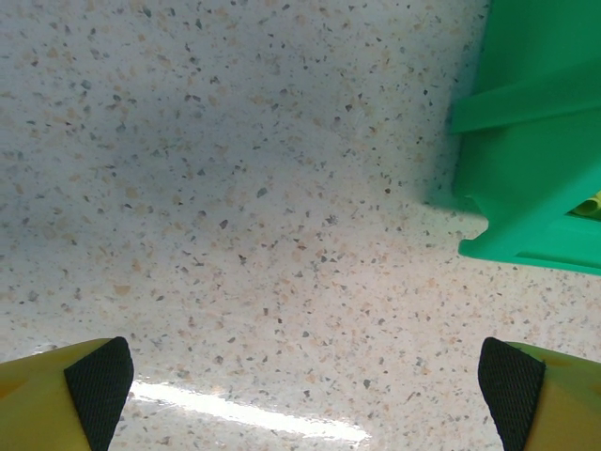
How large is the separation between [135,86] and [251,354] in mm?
109

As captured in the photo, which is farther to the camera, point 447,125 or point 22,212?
point 447,125

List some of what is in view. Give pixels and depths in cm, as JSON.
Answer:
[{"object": "green bin", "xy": [535, 169], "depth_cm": 11.3}, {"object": "speckled table", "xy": [236, 188], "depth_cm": 13.9}]

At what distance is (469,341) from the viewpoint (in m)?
0.176

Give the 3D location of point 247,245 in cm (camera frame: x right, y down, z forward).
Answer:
(-2.1, 0.8, 14.2)

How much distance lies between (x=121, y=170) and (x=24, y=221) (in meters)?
0.035

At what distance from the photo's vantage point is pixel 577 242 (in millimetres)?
132

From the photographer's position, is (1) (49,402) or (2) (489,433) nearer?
(1) (49,402)

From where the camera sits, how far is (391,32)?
5.89 inches

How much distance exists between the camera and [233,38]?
0.437 ft

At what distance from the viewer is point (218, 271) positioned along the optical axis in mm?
140

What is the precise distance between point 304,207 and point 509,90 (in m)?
0.084

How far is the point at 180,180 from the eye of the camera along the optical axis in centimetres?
13.3

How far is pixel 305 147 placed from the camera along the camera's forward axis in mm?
144

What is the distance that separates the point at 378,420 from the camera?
166 mm

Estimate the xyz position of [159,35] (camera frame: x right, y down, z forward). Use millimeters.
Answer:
(-49, -66, 126)

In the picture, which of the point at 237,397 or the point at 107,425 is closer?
the point at 107,425

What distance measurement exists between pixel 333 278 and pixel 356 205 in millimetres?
32
